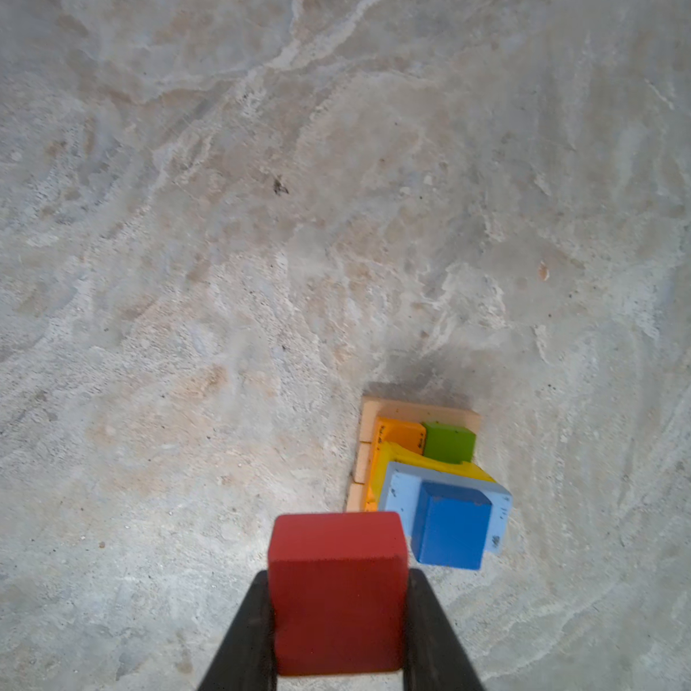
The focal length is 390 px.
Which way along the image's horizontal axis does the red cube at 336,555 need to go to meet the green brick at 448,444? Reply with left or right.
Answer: right
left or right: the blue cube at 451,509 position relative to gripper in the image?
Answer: right
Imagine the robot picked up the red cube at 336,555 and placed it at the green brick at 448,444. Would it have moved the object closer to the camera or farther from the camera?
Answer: farther
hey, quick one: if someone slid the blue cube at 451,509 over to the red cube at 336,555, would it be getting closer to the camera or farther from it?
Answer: closer
